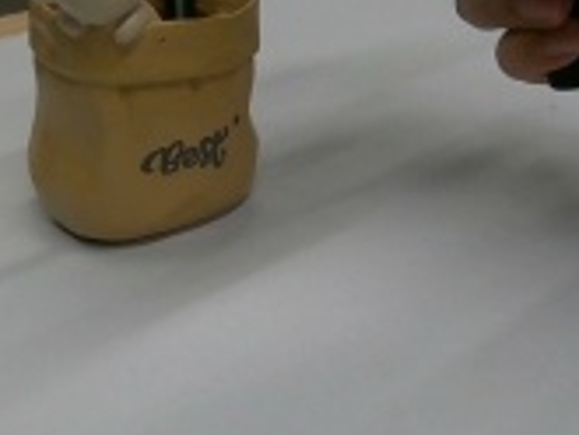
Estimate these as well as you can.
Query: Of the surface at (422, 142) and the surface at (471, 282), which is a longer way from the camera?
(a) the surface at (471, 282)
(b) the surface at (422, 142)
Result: b
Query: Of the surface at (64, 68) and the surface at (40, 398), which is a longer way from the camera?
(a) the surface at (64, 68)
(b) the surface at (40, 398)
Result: a
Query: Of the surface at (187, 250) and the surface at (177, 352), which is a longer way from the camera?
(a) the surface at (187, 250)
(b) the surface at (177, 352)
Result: a
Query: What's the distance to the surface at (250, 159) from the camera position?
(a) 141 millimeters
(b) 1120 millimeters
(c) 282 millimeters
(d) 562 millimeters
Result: c
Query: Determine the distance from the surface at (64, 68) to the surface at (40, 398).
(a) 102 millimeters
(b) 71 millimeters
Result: a
